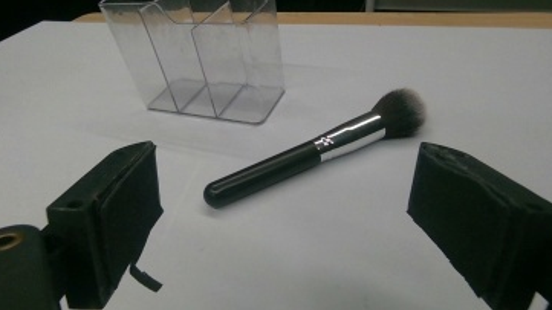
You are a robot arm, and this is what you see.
If this photo were printed and then turned round through a full circle, which side would the makeup brush @ <395, 119> be on, left or right?
right
Which vertical edge of the picture, left or right, is nearest to the silver ferrule @ <360, 132>?
right
Is the silver ferrule @ <360, 132> lost if only the right half of the frame is kept?
no
